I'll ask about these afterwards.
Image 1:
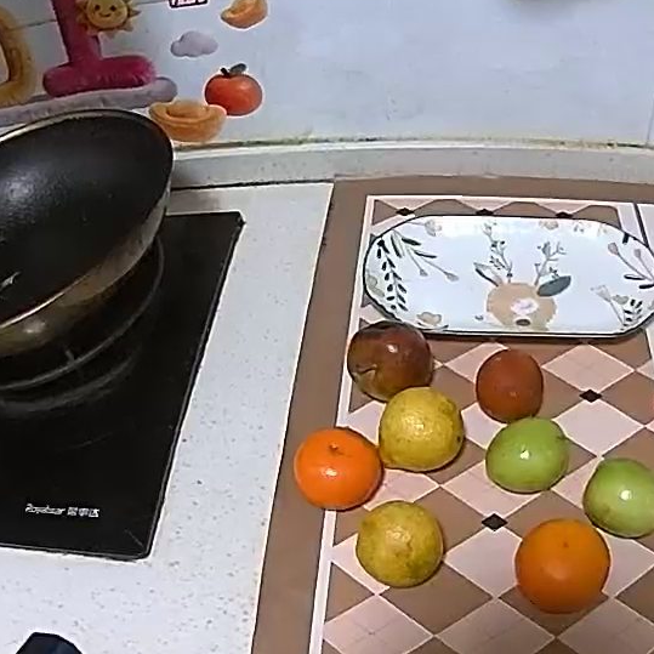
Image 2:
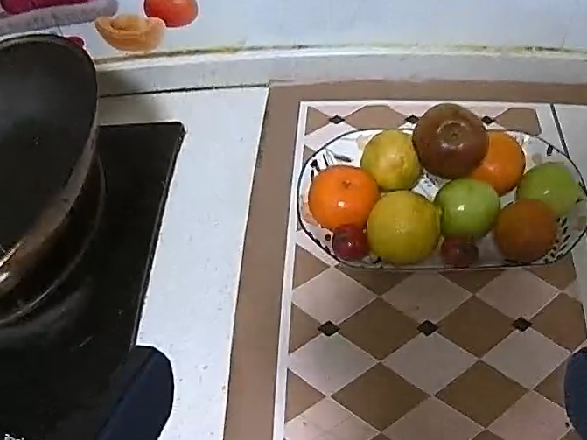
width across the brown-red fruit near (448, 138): 65 mm
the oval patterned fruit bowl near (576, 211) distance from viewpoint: 489 mm
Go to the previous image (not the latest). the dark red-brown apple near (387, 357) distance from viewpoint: 574 mm
